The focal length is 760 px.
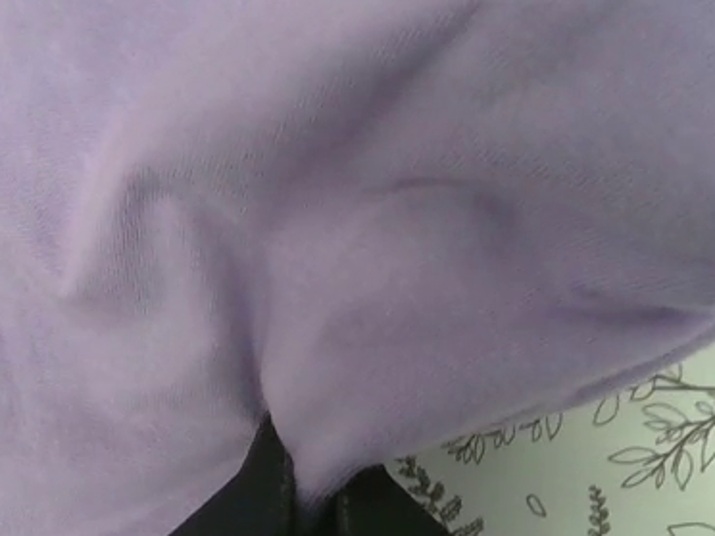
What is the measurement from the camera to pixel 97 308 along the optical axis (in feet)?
0.466

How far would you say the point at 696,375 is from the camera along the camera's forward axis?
0.443ft

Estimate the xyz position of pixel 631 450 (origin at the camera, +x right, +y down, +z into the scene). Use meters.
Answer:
(0.051, 0.034, 0.139)

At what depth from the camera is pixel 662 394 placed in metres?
0.137

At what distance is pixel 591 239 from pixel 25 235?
0.344ft

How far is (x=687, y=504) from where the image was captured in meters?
0.138

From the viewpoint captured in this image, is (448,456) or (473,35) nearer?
(473,35)

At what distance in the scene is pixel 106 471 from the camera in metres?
0.147

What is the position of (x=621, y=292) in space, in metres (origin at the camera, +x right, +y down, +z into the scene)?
(0.042, 0.004, 0.121)

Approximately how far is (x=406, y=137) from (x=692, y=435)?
2.93 inches

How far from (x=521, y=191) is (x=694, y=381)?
0.162 ft

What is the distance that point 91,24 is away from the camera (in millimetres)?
143

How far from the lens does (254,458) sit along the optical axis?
0.114 metres

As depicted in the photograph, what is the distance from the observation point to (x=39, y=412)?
0.149m

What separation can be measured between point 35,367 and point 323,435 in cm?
6.5

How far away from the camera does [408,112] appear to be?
12.3 centimetres

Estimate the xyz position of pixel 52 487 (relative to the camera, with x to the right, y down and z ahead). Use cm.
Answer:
(-6.3, 4.5, 15.1)

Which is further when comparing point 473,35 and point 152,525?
point 152,525

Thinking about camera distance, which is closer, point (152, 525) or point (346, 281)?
point (346, 281)

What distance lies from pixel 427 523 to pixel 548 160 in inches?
2.32

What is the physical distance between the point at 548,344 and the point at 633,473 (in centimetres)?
3.8
